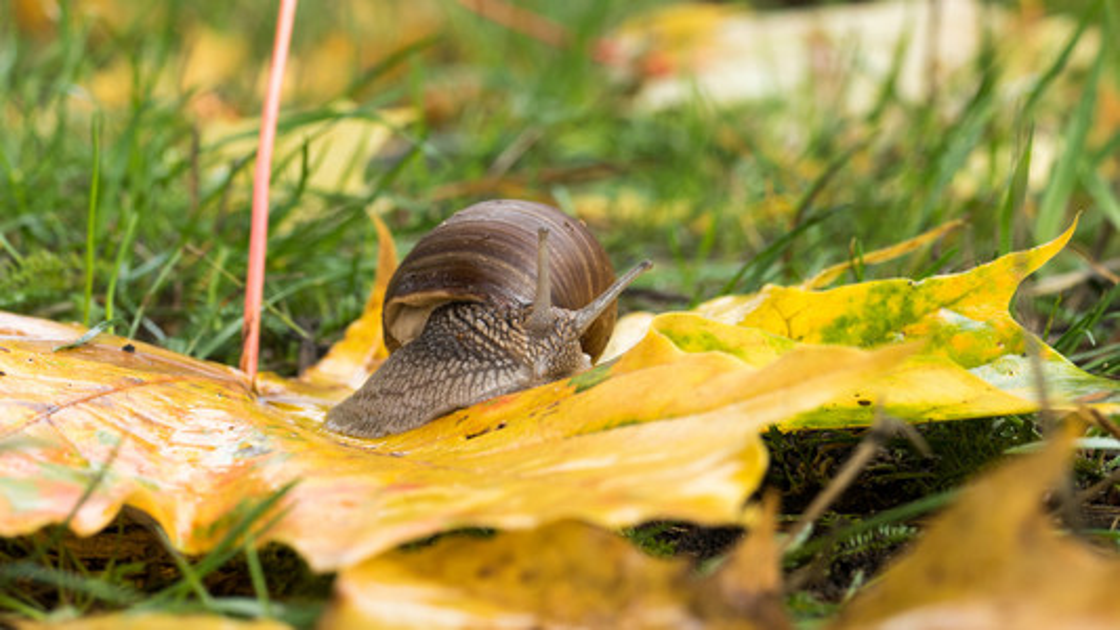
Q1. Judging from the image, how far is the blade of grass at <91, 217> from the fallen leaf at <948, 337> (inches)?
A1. ~7.3 inches

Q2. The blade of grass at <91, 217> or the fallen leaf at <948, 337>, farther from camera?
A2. the blade of grass

